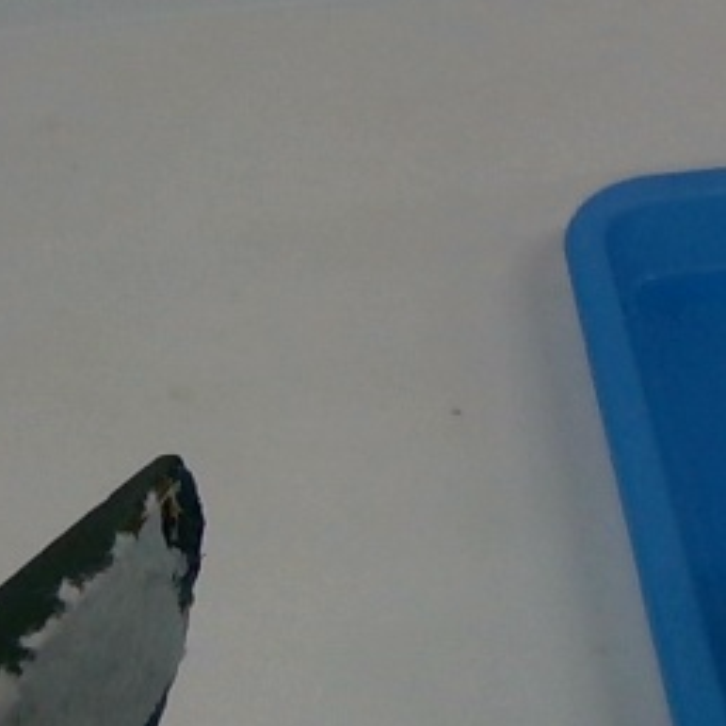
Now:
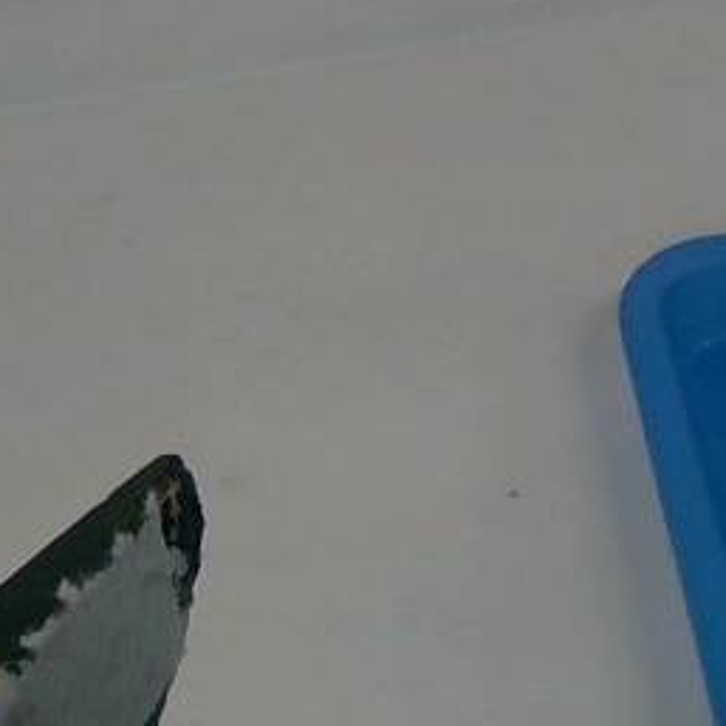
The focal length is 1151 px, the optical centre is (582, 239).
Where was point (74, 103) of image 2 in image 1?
[25, 30]
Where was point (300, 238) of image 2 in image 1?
[252, 168]
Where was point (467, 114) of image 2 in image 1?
[420, 58]
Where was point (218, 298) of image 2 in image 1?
[169, 221]
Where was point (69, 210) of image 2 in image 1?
[18, 132]
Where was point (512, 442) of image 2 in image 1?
[458, 363]
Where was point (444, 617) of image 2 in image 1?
[388, 522]
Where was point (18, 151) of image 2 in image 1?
out of view
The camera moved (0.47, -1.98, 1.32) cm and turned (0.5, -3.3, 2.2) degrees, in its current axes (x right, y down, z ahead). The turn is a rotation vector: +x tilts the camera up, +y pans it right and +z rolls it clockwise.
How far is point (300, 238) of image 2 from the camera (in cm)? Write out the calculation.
Same point in image 1: (252, 168)
Lens distortion: small
Without the rotation = (252, 168) rotated by (-0.5, 3.3, -2.2) degrees = (321, 190)
Shift in y = 190 - 238 = -48 px
Pixels from centre = 190 - 239 = -49 px
Depth = (focal length * move down - pixels from centre * move ahead) / shift = (1151 * (-1.98) - (-49) * 1.32) / (-48) = (-2278.98 - (-64.68)) / (-48) = -2214.3 / (-48) = 46.1 cm
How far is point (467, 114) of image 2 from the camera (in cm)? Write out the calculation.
Same point in image 1: (420, 58)
Lens distortion: small
Without the rotation = (420, 58) rotated by (-0.5, 3.3, -2.2) degrees = (481, 74)
Shift in y = 74 - 114 = -40 px
Pixels from centre = 74 - 239 = -165 px
Depth = (focal length * move down - pixels from centre * move ahead) / shift = (1151 * (-1.98) - (-165) * 1.32) / (-40) = (-2278.98 - (-217.8)) / (-40) = -2061.18 / (-40) = 51.5 cm
